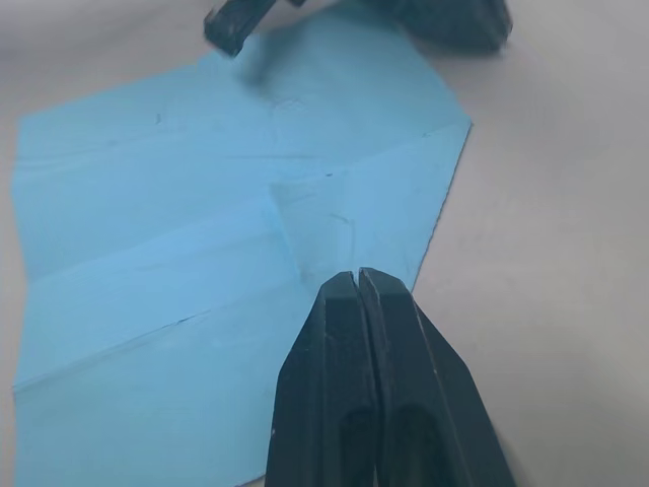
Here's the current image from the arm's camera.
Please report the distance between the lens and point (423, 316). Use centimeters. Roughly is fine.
The camera is 7 centimeters from point (423, 316).
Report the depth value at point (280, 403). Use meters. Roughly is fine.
About 0.06 meters from the camera.
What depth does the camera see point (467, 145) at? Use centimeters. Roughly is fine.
It's about 13 centimeters away.
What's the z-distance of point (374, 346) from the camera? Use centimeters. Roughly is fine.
About 7 centimeters.
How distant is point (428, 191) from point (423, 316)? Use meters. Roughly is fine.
Somewhere around 0.06 meters.
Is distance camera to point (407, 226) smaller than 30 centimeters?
yep
